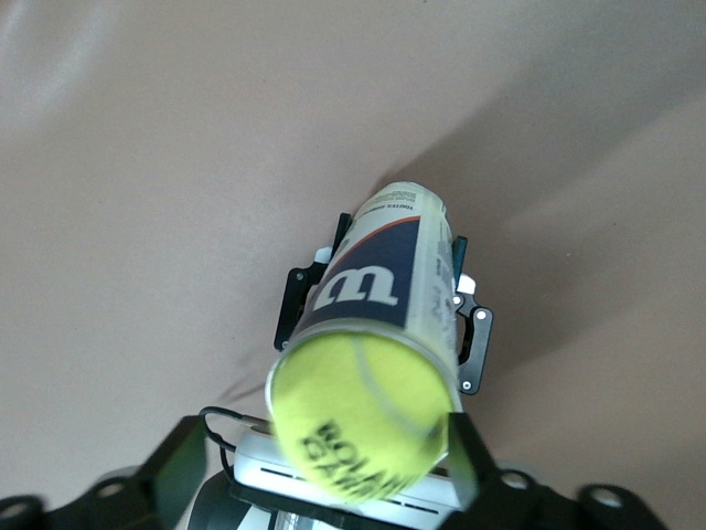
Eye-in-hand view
Query: Out of the spot at (261, 357) and the spot at (653, 39), which one is the farther away? Return JSON.
Result: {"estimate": "spot at (261, 357)"}
Query: what is distance between the spot at (456, 363) and the spot at (653, 39)
In centimetres, please. Return JSON.
Result: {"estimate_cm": 25.2}
Query: For this photo, is the spot at (55, 242) or the spot at (233, 177) closer to the camera? Return JSON.
Result: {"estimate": "spot at (233, 177)"}
Query: Depth of the spot at (361, 57) from the viewer (centimetres)? Return JSON.
Result: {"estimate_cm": 29.7}
